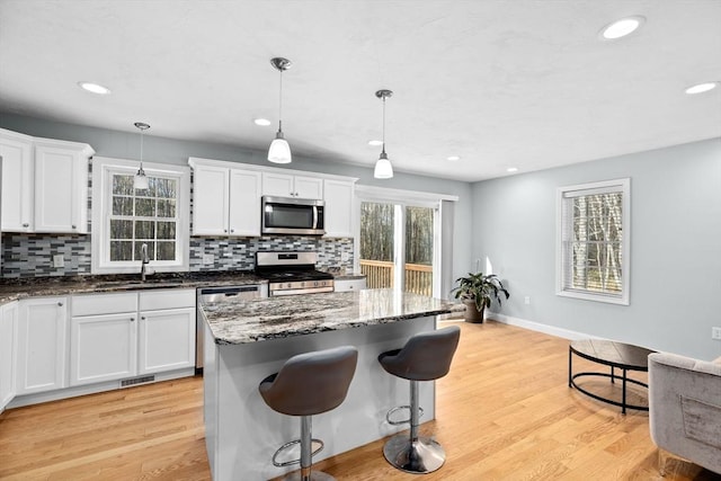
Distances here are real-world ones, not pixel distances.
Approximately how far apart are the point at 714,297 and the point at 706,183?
3.96 ft

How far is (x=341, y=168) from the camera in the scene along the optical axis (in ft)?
16.5

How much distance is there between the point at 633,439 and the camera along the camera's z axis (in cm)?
245

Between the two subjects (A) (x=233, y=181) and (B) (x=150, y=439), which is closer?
(B) (x=150, y=439)

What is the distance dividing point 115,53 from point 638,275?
5.51 m

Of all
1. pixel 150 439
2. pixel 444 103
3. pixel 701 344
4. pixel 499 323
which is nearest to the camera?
pixel 150 439

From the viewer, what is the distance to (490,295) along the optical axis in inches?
232

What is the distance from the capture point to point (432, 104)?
286cm

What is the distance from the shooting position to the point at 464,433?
8.22 feet

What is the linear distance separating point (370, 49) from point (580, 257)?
14.4 ft

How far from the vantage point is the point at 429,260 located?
6031mm

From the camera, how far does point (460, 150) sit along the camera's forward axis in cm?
424

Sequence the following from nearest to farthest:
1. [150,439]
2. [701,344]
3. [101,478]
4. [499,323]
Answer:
[101,478], [150,439], [701,344], [499,323]

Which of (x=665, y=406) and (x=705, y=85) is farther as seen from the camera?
(x=705, y=85)

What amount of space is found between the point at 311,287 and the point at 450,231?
2977mm

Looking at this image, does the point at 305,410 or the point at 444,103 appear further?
the point at 444,103

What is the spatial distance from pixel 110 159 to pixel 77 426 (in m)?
2.46

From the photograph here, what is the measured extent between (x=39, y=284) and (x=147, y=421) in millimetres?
1723

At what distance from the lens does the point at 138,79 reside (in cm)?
248

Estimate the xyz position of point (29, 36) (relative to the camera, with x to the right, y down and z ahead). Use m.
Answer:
(-1.85, -1.14, 1.96)

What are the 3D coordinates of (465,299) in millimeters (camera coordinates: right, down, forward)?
(1721, 957, 5723)

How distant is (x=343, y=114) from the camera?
311 cm

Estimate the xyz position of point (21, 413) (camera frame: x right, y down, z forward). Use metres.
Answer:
(-2.63, 1.35, 2.72)
